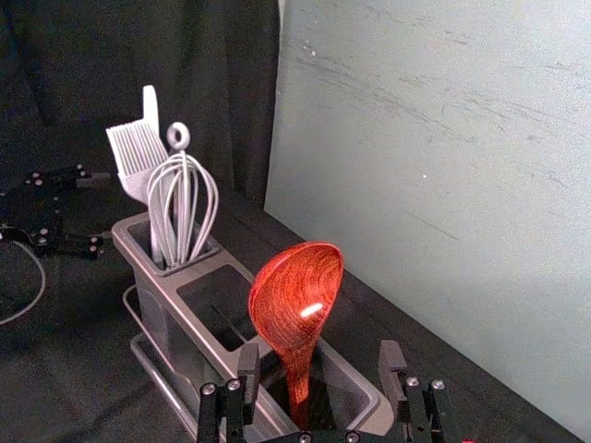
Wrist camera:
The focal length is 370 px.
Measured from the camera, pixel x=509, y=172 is 23.7 inches away.
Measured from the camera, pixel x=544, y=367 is 27.0 inches away.
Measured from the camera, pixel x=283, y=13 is 30.9 inches away.
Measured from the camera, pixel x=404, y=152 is 28.2 inches away.
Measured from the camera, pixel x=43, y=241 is 13.2 inches away.
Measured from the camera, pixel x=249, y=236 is 21.5 inches away.
